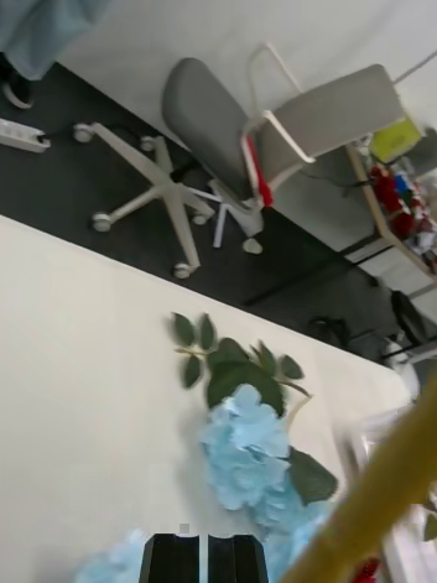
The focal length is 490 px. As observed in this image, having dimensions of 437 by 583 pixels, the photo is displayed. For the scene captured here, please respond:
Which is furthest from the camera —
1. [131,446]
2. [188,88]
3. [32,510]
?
[188,88]

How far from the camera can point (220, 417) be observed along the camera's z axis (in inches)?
20.64

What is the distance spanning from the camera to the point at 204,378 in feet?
1.921

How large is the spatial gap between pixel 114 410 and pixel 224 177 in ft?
4.247

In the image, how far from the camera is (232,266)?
7.721 ft

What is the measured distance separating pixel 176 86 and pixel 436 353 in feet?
10.047

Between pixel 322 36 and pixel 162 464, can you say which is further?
pixel 322 36

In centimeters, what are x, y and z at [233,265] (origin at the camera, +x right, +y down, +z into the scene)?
(7.1, -12.5, 237.0)

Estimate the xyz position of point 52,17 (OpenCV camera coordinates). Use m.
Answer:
(-0.522, -0.863, 1.528)

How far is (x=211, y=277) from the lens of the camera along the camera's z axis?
216.6 centimetres

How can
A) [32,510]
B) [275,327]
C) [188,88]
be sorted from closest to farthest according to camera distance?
[32,510] → [275,327] → [188,88]

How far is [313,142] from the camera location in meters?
1.627

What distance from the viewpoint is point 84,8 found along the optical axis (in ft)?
4.985

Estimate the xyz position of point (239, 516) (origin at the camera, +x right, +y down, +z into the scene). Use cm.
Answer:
(2.3, 25.0, 52.9)

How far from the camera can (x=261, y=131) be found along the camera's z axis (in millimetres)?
1958

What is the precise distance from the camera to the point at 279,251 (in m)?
2.860

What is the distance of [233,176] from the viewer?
1.643 meters

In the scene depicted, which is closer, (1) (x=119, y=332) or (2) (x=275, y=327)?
(1) (x=119, y=332)

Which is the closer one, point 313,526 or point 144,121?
point 313,526

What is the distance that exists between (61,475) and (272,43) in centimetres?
205.4

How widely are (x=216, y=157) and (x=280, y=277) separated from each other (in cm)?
122.8

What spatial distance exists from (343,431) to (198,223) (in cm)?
157.1

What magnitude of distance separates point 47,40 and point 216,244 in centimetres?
108.7
